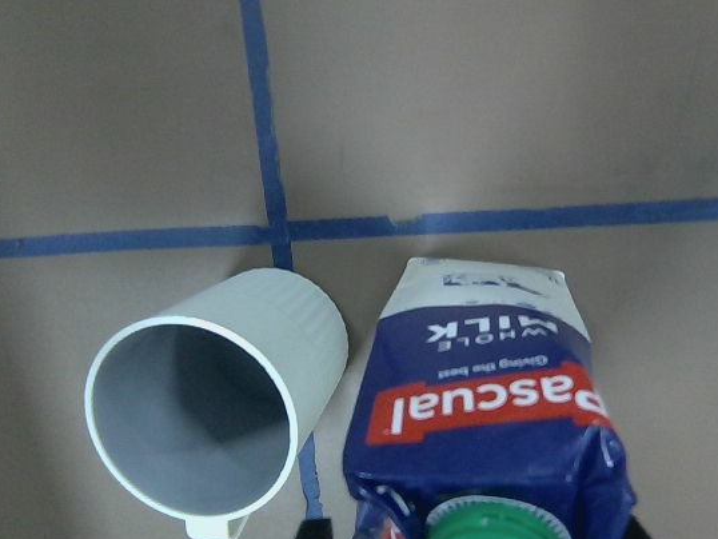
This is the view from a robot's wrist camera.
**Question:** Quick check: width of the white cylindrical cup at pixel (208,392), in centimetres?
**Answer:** 7.3 centimetres.

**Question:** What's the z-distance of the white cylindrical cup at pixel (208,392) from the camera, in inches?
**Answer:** 11.8 inches.

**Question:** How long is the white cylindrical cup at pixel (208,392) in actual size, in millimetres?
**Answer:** 117 millimetres.

